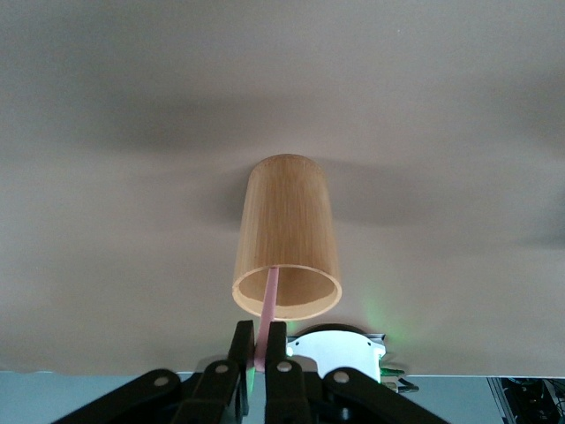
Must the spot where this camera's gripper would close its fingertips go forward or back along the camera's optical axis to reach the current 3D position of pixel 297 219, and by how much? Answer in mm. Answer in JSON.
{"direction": "forward", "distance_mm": 103}

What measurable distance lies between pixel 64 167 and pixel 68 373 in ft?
2.22

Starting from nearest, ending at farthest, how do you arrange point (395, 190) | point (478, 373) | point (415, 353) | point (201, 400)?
point (201, 400), point (395, 190), point (415, 353), point (478, 373)

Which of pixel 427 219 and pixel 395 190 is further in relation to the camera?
pixel 427 219

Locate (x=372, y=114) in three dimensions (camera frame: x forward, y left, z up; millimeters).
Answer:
(287, -75, 83)

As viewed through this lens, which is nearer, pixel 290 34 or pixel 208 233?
pixel 290 34

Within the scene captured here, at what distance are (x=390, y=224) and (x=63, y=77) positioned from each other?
34.2 centimetres

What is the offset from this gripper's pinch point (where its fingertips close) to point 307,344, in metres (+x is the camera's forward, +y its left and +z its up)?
(0.404, -0.049, -0.158)

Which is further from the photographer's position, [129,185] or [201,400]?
[129,185]

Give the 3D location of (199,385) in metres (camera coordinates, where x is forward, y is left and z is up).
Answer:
(0.107, 0.027, -0.054)

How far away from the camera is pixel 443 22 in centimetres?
23.5

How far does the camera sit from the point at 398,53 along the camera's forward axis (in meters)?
0.25

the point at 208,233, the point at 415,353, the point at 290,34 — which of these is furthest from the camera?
the point at 415,353

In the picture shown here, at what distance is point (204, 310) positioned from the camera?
54.5cm

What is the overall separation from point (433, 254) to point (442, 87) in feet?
0.74

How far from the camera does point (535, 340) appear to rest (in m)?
0.60

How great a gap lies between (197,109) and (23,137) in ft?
0.56

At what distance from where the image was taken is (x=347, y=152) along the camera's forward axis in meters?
0.32

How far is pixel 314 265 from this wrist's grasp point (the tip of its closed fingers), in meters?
0.09

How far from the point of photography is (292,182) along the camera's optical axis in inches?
11.65

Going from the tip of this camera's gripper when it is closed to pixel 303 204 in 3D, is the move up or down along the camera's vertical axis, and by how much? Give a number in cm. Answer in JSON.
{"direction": "up", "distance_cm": 6.7}

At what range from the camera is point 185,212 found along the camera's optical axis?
38.1cm

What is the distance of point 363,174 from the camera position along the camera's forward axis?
33.5 cm

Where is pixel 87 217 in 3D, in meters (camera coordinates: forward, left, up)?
(0.391, 0.227, -0.005)

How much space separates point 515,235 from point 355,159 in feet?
0.75

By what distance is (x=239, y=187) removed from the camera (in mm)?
352

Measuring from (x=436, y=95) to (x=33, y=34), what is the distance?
1.012 feet
